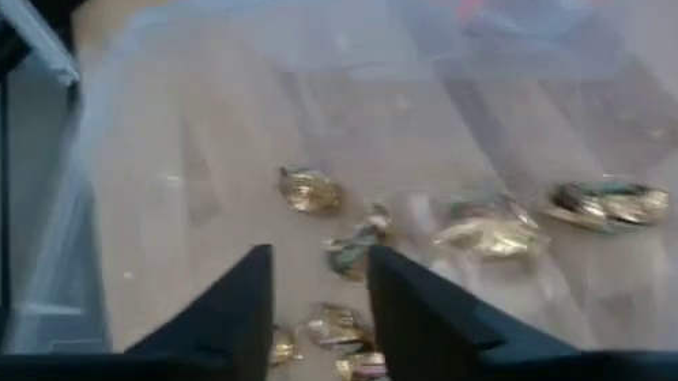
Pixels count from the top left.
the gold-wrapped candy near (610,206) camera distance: 217 mm
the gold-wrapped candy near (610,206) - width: 25 mm
